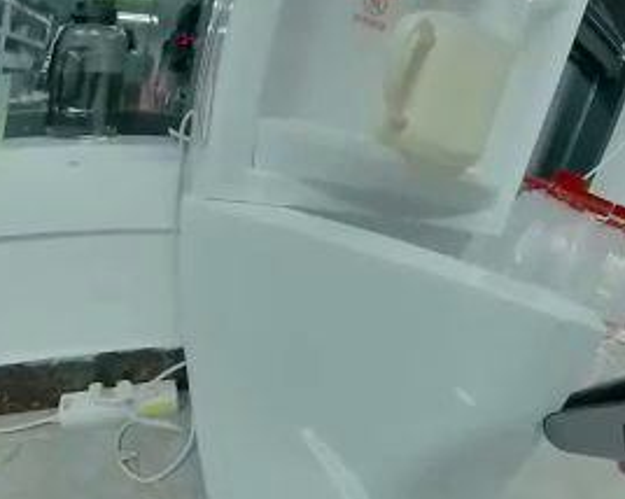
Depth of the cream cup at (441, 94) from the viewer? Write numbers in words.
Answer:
Two hundred twenty millimetres.
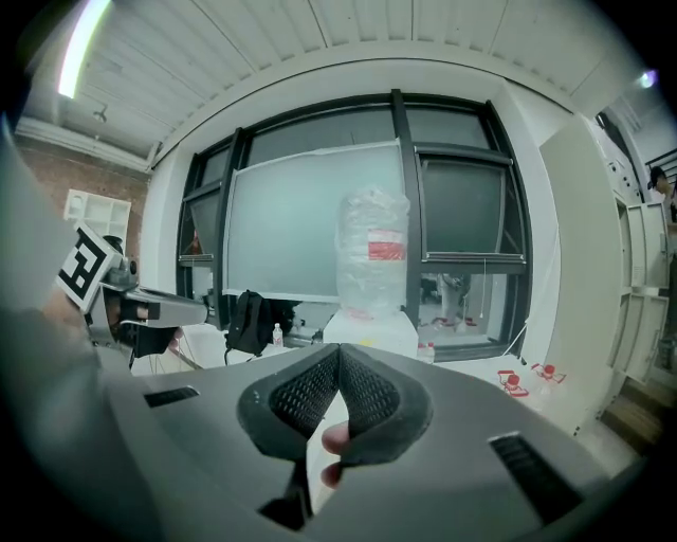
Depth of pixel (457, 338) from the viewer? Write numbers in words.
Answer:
One thousand thirty millimetres.
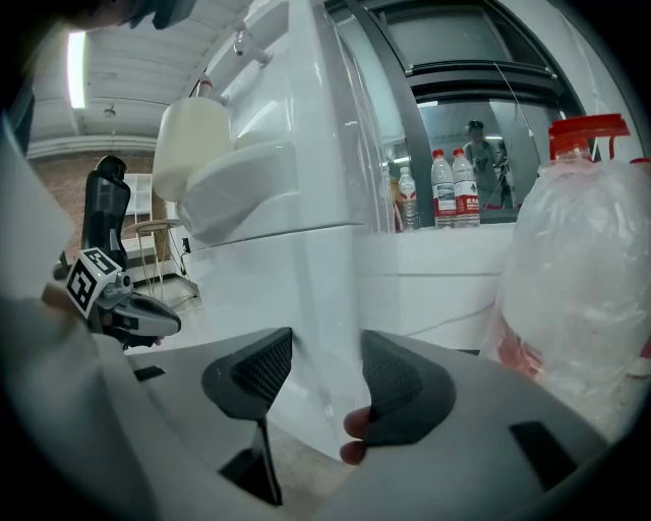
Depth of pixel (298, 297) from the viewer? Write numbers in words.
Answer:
One hundred seven millimetres.
